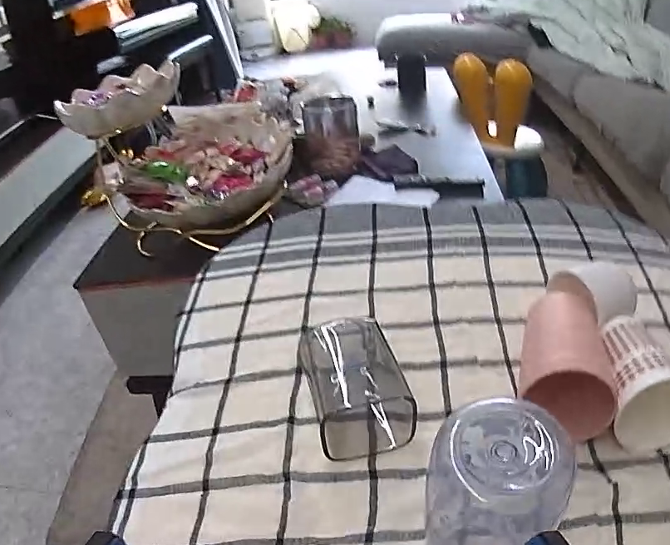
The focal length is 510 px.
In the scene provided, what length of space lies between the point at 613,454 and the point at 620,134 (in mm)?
1273

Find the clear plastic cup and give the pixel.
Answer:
(490, 497)

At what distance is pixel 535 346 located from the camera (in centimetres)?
34.5

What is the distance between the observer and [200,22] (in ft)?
9.876

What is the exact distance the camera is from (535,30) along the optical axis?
2.139 meters

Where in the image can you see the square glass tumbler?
(357, 385)

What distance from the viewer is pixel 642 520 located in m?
0.272

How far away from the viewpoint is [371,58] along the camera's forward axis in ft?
12.375

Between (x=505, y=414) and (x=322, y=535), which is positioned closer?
(x=505, y=414)

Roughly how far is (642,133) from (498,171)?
18.84 inches

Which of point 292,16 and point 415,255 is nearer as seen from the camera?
point 415,255

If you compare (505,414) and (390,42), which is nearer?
(505,414)

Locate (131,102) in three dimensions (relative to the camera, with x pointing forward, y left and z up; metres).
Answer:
(0.643, 0.272, 0.247)

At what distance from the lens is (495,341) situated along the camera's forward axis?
0.428 meters

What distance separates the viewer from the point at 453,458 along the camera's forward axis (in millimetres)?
203

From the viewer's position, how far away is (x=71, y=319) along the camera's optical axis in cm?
139.7

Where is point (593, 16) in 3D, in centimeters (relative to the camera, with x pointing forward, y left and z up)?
(200.3, -119.1, 129.9)

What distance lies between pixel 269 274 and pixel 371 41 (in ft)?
14.778

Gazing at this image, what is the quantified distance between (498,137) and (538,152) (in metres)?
0.136
